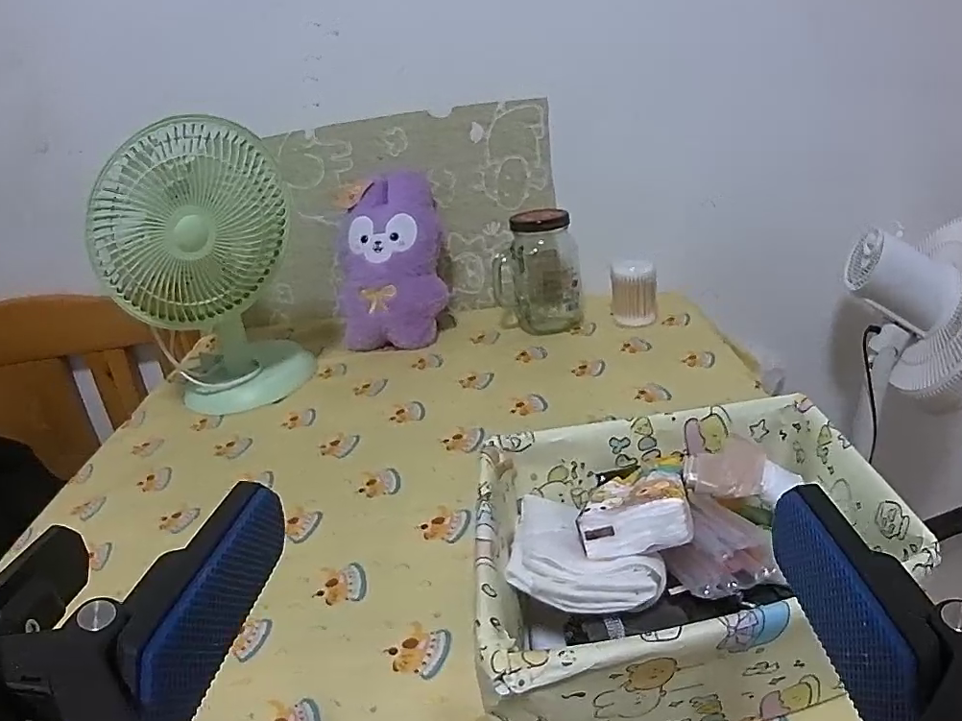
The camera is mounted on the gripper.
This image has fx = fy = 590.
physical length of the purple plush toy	22.5 cm
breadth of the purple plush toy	12.3 cm
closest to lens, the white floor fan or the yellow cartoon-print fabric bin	the yellow cartoon-print fabric bin
